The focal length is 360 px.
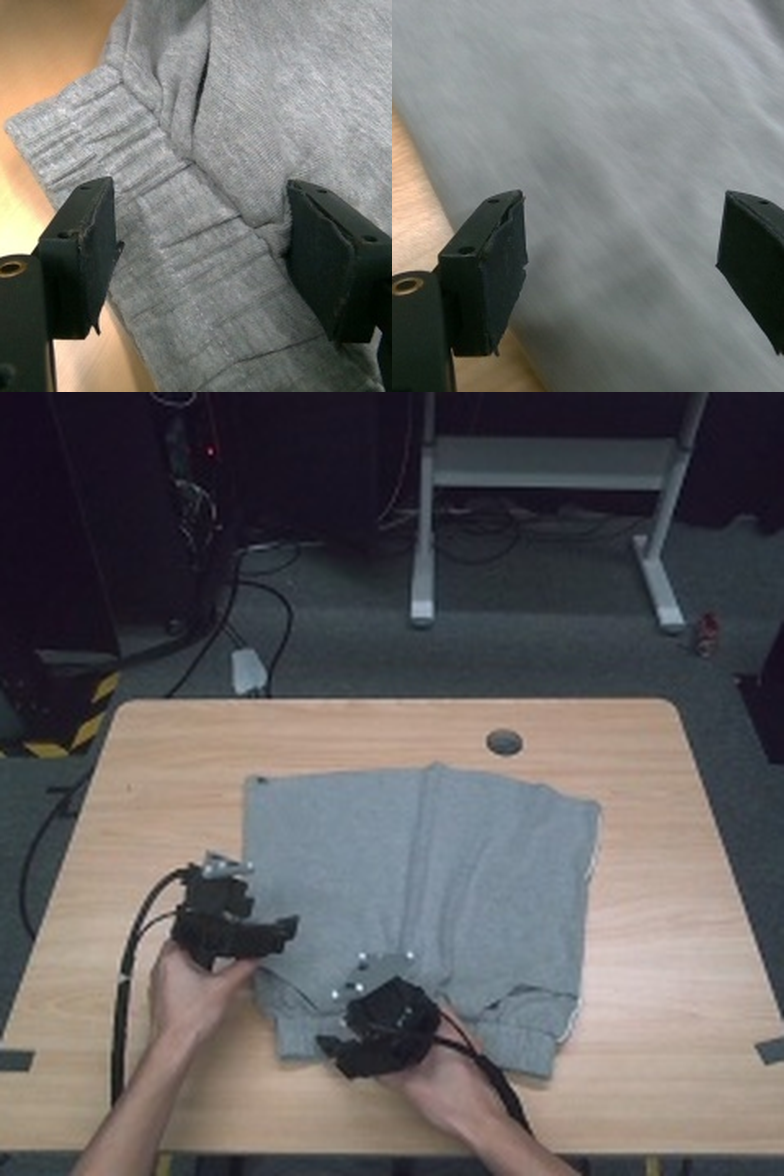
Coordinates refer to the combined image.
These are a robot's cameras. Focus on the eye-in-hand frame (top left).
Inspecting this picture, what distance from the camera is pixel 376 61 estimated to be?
133 mm

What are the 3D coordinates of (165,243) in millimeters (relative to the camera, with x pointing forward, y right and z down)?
(98, -9, 13)

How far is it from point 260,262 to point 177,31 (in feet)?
0.323

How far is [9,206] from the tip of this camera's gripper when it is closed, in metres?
0.064

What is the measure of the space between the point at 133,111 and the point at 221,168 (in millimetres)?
40

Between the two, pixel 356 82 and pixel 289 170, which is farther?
pixel 356 82

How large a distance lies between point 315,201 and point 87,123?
7.7 cm

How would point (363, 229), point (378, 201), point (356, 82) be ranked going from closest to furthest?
point (363, 229)
point (378, 201)
point (356, 82)

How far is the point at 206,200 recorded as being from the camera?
0.350 ft

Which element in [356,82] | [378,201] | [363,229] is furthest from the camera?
[356,82]

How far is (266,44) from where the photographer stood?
0.450 feet

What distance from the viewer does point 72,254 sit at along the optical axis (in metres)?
0.070

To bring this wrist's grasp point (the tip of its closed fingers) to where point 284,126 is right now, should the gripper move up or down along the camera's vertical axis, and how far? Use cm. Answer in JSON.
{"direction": "up", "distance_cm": 2.8}

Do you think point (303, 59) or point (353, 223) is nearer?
point (353, 223)

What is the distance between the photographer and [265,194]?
4.06 inches

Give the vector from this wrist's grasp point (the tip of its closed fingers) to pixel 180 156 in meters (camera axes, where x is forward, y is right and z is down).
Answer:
(0.003, -0.005, -0.019)

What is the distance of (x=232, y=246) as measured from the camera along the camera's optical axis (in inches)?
3.92

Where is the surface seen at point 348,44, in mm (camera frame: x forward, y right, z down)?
(138, 57, -57)

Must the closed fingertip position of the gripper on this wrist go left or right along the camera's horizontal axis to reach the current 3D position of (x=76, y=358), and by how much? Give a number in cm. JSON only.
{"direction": "left", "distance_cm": 3.8}

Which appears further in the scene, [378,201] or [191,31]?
[191,31]

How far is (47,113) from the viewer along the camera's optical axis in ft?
0.380

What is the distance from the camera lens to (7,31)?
0.150 metres

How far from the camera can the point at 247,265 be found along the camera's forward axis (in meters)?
0.098

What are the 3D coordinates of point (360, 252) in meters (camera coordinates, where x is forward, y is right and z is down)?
(0.074, 0.033, 0.011)

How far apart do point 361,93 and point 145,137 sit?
0.075 metres

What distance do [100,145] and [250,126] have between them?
0.049 meters

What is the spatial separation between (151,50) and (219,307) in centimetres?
10.0
